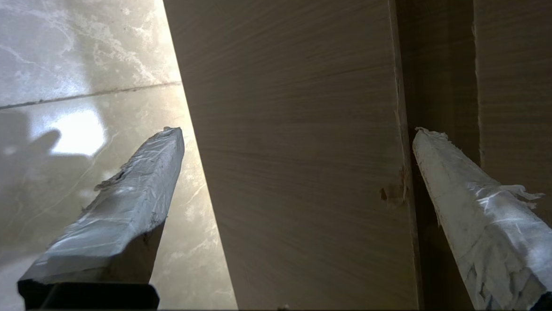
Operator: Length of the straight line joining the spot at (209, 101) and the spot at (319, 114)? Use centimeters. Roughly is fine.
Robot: 14 cm
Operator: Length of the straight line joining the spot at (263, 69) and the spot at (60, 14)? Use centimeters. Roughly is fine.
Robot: 40 cm
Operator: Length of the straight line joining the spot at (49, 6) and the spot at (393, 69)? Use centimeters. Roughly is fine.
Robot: 50 cm
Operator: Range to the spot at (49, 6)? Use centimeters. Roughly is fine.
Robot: 42 cm
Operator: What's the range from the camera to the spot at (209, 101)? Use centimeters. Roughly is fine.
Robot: 28 cm
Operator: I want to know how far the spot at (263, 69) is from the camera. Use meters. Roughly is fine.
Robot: 0.20 m
